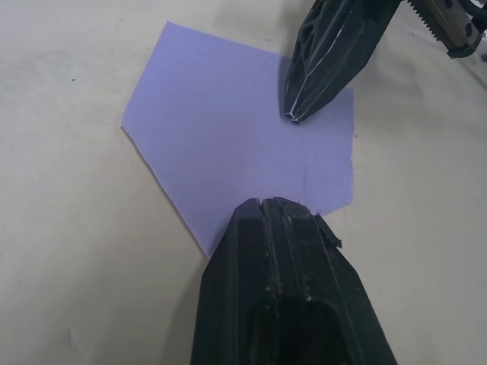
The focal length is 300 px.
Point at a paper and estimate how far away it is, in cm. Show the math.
Location: (203, 121)
Edge pixels: (123, 120), (352, 187)
Apparent size = √((352 - 123)² + (187 - 120)²) = 239 px
True size ≈ 8.7 cm
Depth = focal length × true size / apparent size = 300 × 8.7 / 239 = 10.9 cm
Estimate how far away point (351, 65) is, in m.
0.110
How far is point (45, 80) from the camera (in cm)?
10.3
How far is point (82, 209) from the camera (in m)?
0.085
